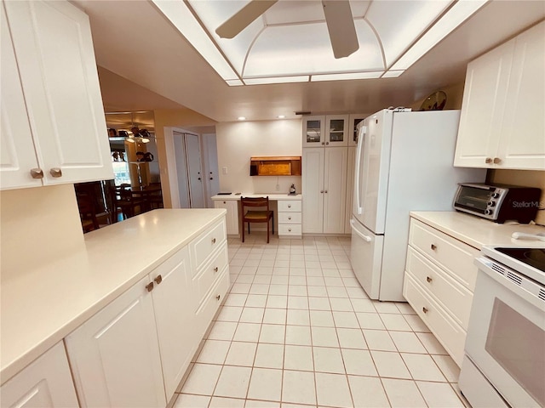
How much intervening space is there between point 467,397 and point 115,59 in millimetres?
2986

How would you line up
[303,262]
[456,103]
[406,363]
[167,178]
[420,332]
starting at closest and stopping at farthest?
[406,363], [420,332], [456,103], [303,262], [167,178]

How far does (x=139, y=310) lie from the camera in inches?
38.0

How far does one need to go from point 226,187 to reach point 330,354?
3298 mm

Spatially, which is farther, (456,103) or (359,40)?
(456,103)

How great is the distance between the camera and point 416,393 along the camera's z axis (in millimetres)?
1302

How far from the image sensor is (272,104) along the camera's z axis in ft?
9.30

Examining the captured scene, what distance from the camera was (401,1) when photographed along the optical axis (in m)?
1.39

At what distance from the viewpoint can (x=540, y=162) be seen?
1.22 meters

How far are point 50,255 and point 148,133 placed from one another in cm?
483

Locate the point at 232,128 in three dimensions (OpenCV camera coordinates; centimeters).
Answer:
(-72, -137, 406)

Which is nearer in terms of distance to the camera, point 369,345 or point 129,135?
point 369,345

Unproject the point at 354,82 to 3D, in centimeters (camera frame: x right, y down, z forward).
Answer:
(78, -115, 211)

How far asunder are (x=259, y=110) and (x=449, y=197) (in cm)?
250

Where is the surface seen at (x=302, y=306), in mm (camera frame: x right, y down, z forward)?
(285, 969, 2107)

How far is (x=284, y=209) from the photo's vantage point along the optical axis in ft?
12.4

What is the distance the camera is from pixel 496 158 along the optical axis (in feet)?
4.80

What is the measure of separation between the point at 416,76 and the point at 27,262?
2.94 m

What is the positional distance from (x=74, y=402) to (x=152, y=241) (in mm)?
746

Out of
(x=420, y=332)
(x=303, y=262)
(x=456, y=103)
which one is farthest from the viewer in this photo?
(x=303, y=262)

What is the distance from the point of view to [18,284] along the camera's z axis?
883 mm

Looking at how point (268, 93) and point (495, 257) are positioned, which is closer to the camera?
point (495, 257)

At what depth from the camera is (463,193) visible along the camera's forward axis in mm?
1809
